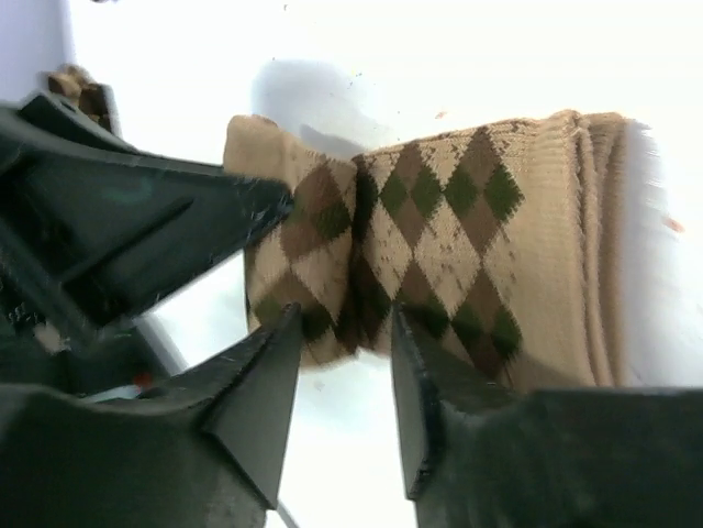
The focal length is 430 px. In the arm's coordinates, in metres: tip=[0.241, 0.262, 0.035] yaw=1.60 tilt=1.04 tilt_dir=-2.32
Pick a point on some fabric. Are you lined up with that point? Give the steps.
Fabric: at (487, 226)
Spot straight below the gripper: (384, 304)
Gap right in the image ≈ 0.043 m
Gap up in the image ≈ 0.034 m
Image right, in the arm's axes = (cos(yaw), sin(yaw)) = (cos(1.60), sin(1.60)) = (-0.029, 1.000)
Image up, in the arm's axes = (-sin(yaw), cos(yaw)) = (-1.000, -0.029)
Move = gap right × image right + gap up × image up = 0.043 × (-0.029, 1.000) + 0.034 × (-1.000, -0.029) = (-0.035, 0.042) m
New position = tip + move = (0.241, 0.262) + (-0.035, 0.042) = (0.206, 0.304) m
Length of the move = √((-0.035)² + 0.042²) = 0.055 m
Lined up (within 0.02 m)? 0.055 ≥ 0.02, so no
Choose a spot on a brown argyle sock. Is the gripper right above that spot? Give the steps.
Brown argyle sock: at (299, 264)
Spot straight below the gripper: (384, 304)
Gap right in the image ≈ -0.018 m
Gap up in the image ≈ 0.016 m
Image right, in the arm's axes = (cos(yaw), sin(yaw)) = (cos(1.60), sin(1.60)) = (-0.029, 1.000)
Image up, in the arm's axes = (-sin(yaw), cos(yaw)) = (-1.000, -0.029)
Move = gap right × image right + gap up × image up = -0.018 × (-0.029, 1.000) + 0.016 × (-1.000, -0.029) = (-0.015, -0.018) m
New position = tip + move = (0.241, 0.262) + (-0.015, -0.018) = (0.226, 0.244) m
Length of the move = √((-0.015)² + (-0.018)²) = 0.023 m
Lined up (within 0.02 m)? 0.023 ≥ 0.02, so no
